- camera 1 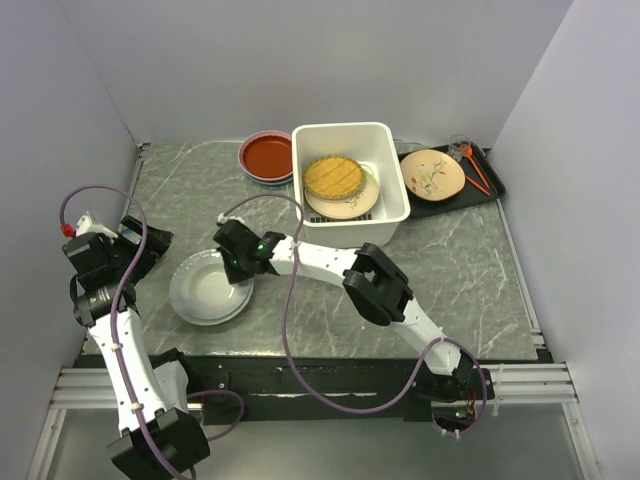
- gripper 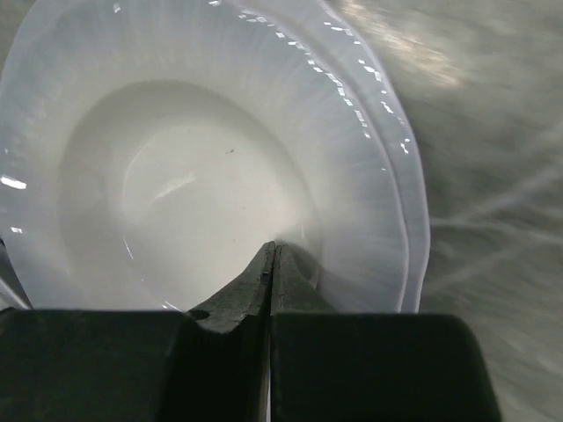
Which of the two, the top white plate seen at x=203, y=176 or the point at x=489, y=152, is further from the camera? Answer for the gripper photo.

top white plate seen at x=203, y=176

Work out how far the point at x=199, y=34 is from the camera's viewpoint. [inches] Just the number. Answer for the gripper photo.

5.2

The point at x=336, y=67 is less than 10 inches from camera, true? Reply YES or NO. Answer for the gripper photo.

YES.

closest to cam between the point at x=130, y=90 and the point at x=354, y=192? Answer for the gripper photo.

point at x=354, y=192

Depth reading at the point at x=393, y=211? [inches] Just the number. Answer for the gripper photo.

5.1

